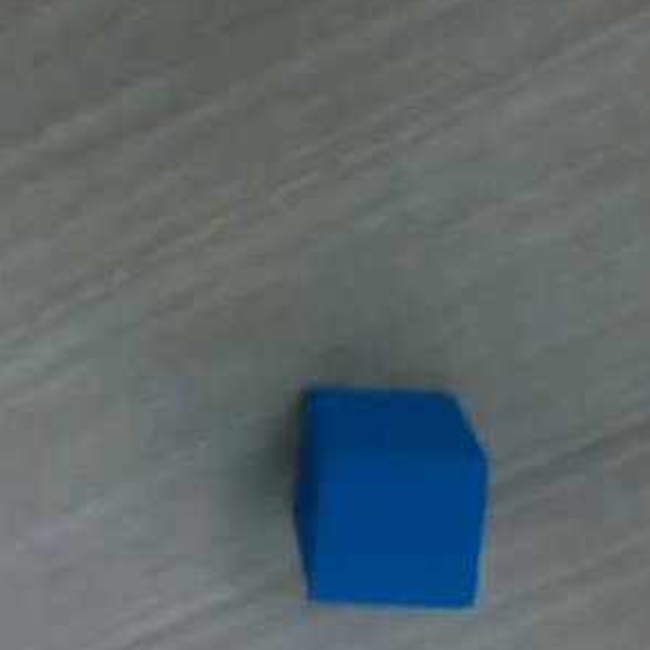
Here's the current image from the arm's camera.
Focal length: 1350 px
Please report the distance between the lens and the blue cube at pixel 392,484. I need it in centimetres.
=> 20.2 centimetres
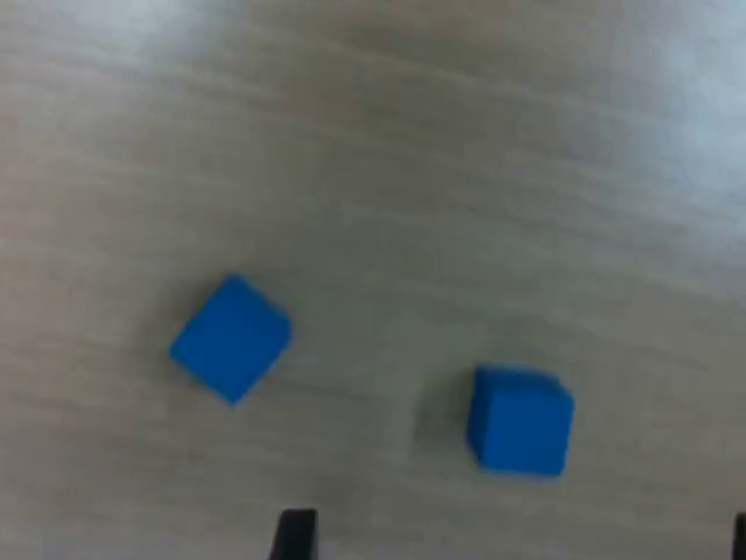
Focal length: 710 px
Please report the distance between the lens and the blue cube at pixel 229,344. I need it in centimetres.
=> 20.4 centimetres
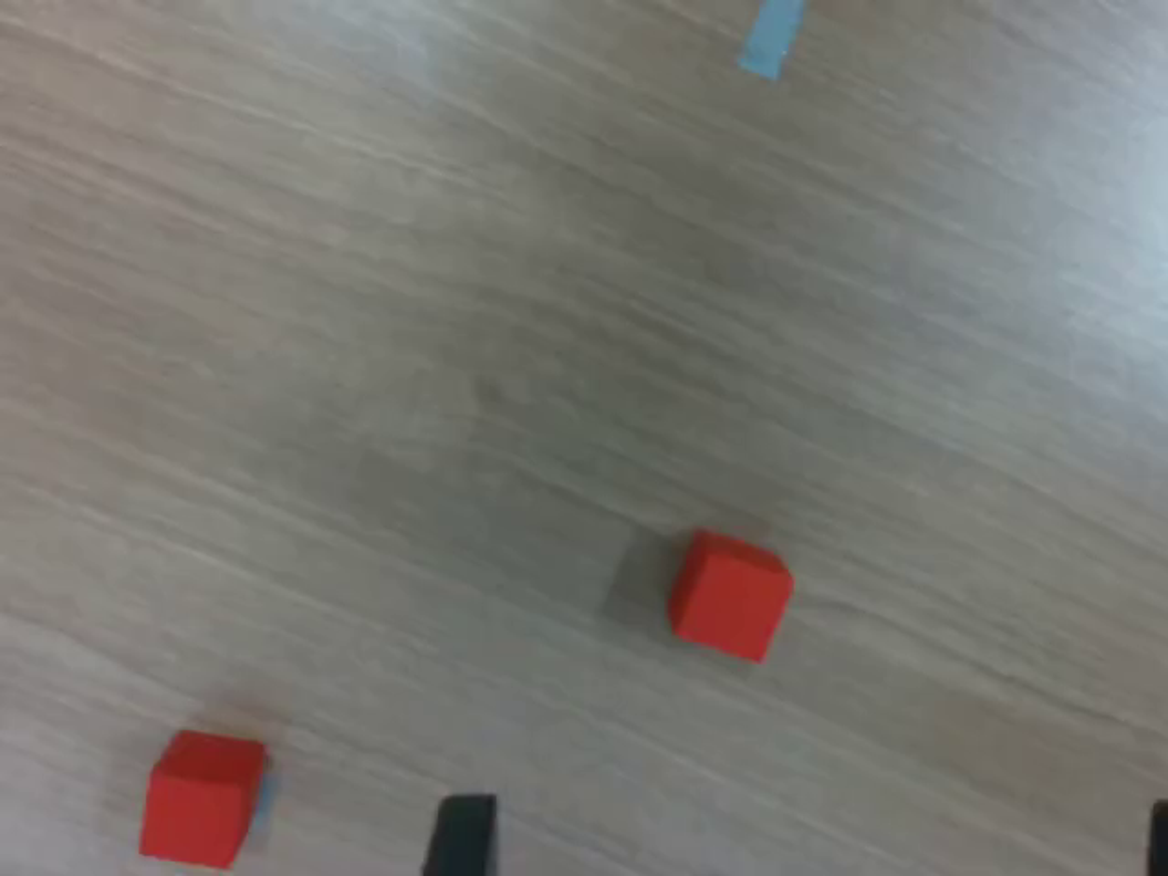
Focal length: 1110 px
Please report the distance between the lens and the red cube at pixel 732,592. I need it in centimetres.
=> 29.5 centimetres
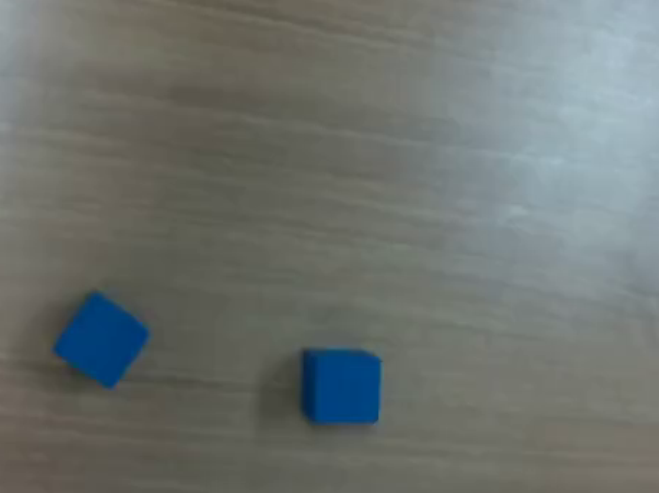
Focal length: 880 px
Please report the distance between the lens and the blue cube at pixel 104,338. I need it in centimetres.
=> 31.2 centimetres
